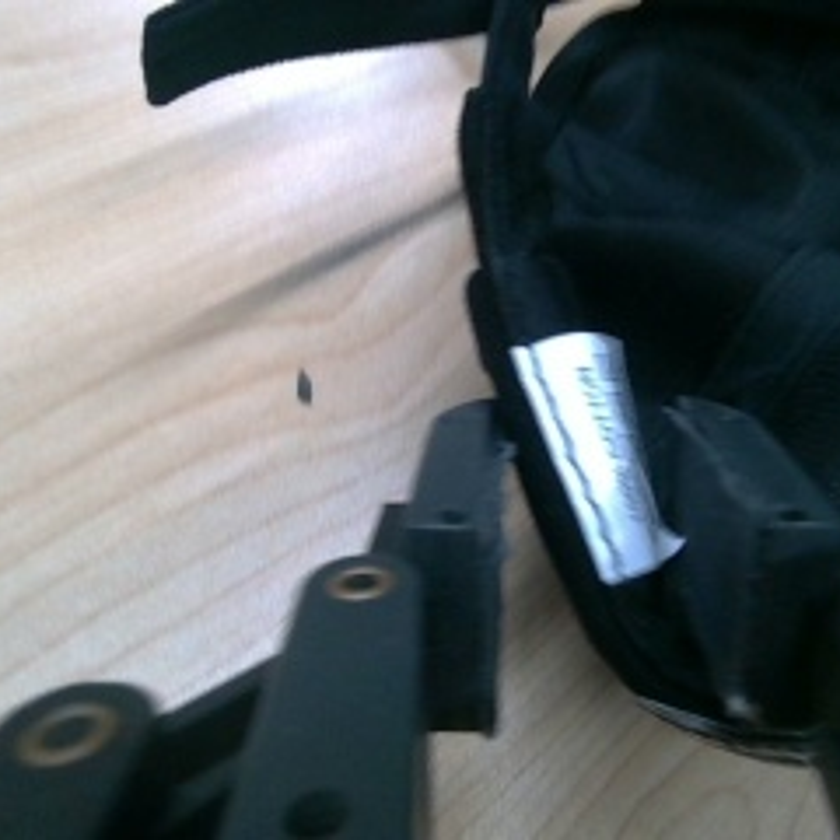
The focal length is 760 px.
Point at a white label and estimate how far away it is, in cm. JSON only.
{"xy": [596, 463], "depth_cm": 9.3}
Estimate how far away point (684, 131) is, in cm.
16.5
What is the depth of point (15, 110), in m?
0.175
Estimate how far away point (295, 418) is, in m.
0.145
